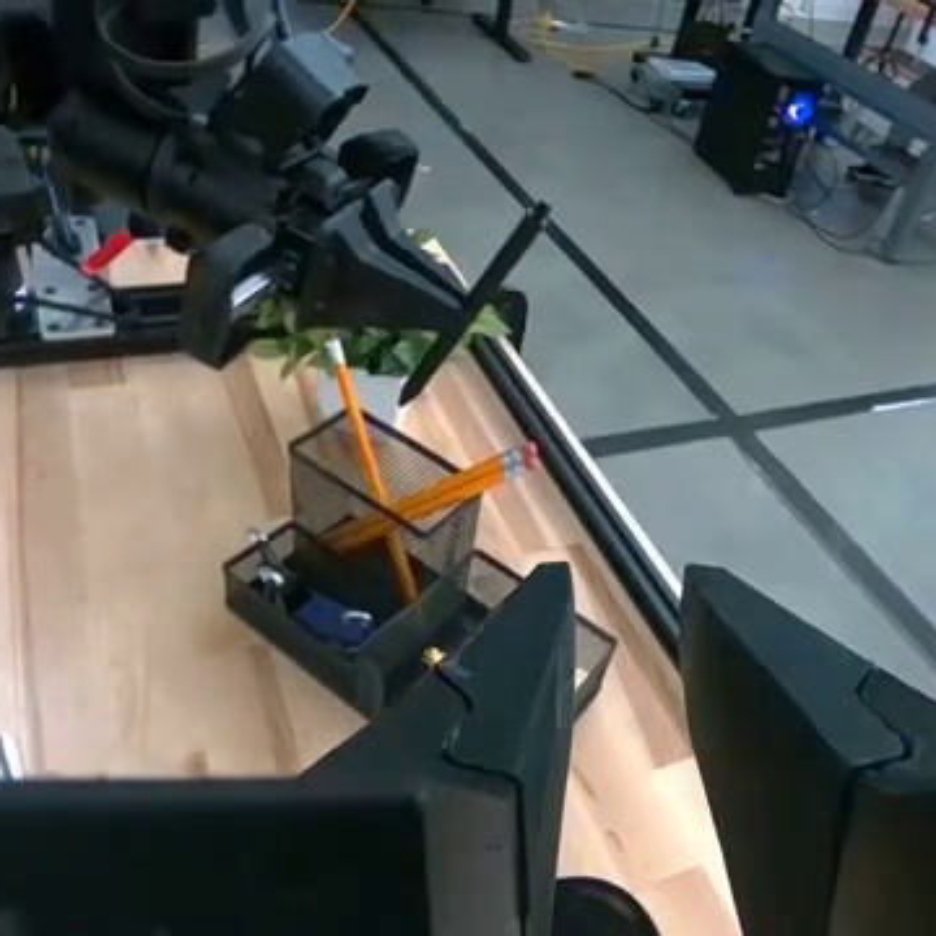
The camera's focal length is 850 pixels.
Operator: In this image, is the orange pencil at pixel x=401, y=560 less than 300 mm from the tips of the fingers?
(1) Yes
(2) No
Robot: 2
